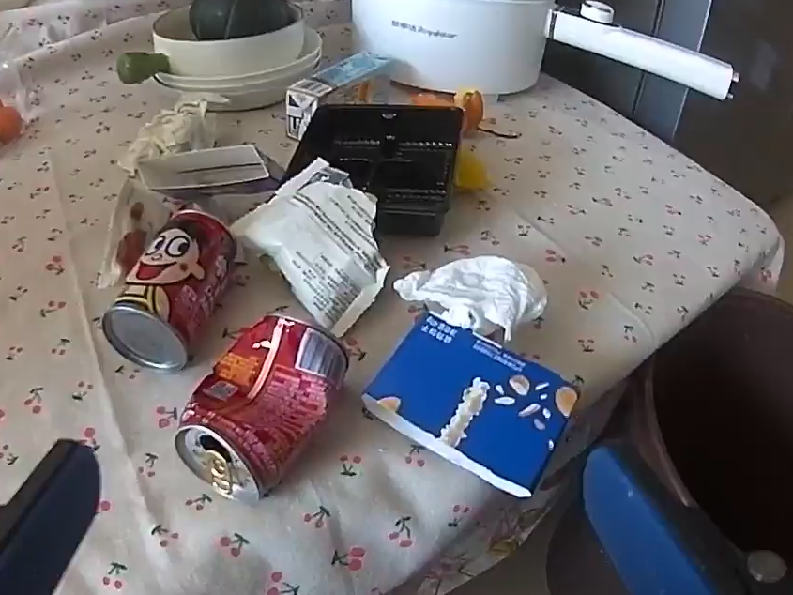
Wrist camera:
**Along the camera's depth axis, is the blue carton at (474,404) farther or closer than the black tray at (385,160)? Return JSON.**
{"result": "closer"}

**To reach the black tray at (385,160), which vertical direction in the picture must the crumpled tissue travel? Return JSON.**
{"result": "up"}

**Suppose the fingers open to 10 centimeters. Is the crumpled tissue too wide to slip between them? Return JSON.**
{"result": false}

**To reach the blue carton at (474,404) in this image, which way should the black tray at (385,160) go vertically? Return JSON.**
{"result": "down"}

